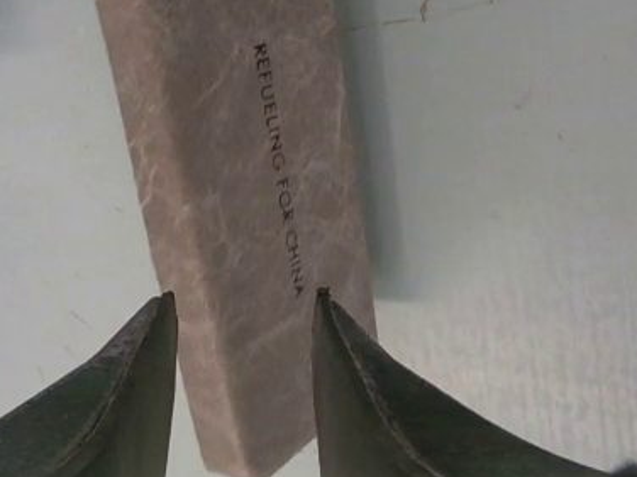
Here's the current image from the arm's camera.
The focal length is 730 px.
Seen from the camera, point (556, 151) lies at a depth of 20.1 cm.
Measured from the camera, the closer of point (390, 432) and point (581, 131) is point (390, 432).
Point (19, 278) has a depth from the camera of 37.3 cm.
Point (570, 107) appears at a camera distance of 19.4 cm.
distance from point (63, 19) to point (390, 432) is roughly 25.2 cm
